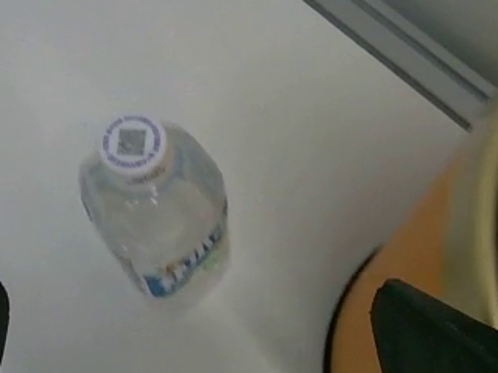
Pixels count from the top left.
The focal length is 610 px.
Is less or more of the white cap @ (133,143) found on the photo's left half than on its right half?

more

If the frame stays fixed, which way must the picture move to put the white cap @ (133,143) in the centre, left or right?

right

